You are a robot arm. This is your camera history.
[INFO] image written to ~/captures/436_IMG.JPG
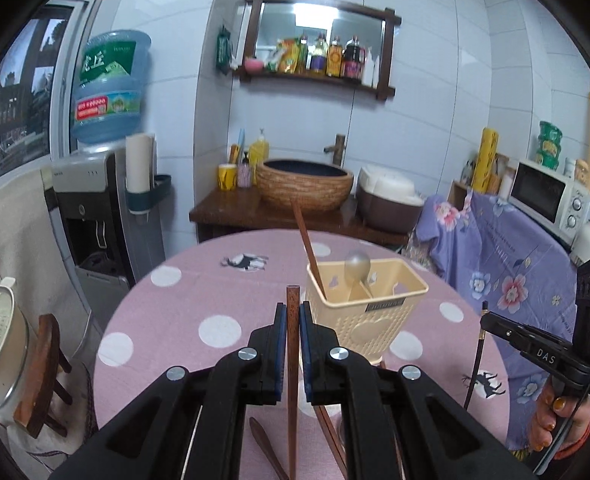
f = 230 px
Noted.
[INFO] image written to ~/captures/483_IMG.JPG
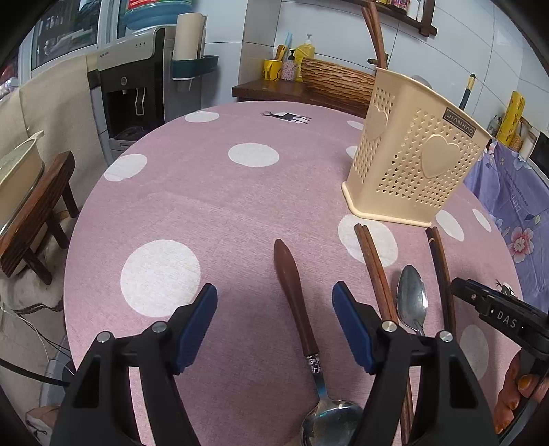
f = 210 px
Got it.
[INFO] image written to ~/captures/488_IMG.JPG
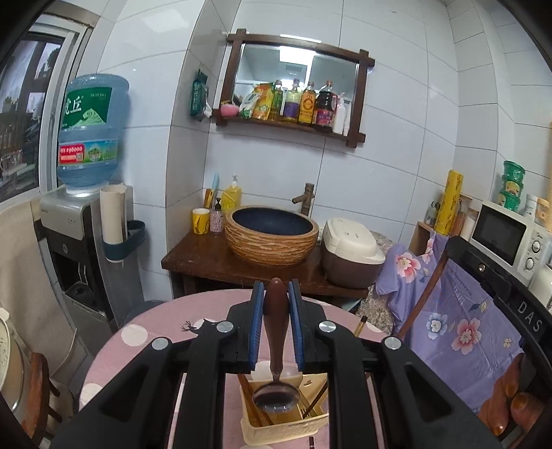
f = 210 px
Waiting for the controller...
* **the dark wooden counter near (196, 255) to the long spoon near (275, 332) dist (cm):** 73.7
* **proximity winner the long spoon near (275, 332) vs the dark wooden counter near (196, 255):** long spoon
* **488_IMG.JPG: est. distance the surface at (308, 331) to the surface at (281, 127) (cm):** 99.5
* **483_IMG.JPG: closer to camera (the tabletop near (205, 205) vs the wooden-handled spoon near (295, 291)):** wooden-handled spoon
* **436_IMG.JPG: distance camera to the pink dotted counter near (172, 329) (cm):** 32.0
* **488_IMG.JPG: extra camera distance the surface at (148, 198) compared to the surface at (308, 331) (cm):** 61.8
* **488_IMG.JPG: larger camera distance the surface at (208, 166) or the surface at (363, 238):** surface at (208, 166)
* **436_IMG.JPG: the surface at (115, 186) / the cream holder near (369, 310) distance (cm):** 69.1
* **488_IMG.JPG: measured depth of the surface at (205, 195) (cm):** 103.7
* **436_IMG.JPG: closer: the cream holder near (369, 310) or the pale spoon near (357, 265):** cream holder
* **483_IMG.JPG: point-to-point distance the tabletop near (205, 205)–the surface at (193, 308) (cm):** 13.0
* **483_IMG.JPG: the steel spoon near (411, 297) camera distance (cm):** 14.0
